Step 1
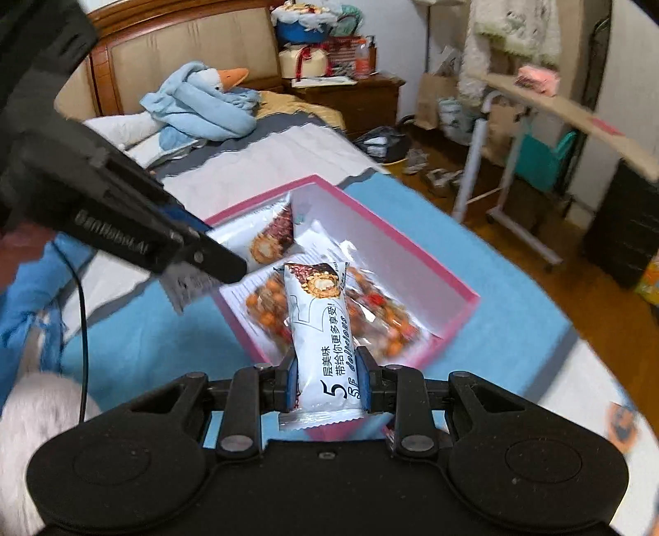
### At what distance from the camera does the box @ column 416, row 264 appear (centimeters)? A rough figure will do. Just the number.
33

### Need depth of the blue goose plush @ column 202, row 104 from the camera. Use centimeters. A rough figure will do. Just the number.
65

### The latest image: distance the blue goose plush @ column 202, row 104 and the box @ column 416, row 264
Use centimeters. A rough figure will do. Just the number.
69

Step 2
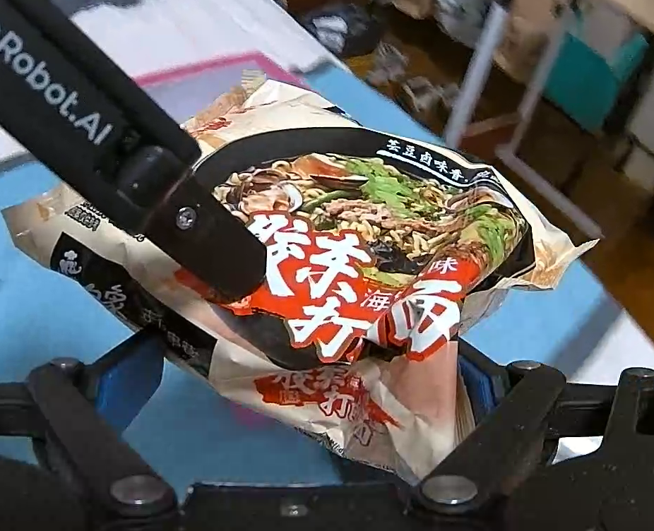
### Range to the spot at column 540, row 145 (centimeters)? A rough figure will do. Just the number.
137

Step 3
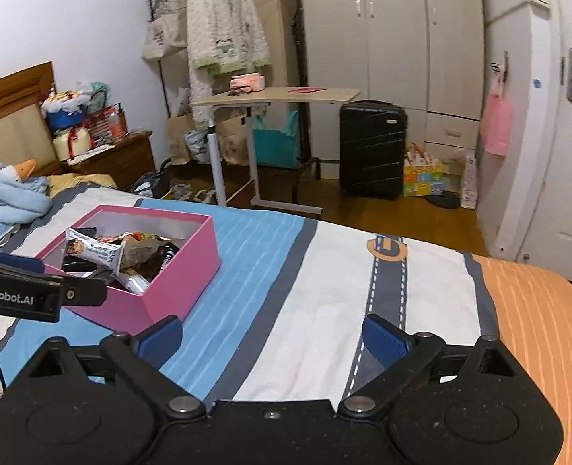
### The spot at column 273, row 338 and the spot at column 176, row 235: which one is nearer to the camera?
spot at column 273, row 338

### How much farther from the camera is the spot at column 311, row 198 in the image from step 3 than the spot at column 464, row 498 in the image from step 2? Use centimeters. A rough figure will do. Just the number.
152

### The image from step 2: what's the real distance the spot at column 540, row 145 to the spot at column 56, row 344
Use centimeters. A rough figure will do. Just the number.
136

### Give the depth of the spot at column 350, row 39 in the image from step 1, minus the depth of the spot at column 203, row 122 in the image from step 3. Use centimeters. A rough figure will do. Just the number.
-42

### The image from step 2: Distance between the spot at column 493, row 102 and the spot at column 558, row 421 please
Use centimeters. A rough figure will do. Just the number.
154

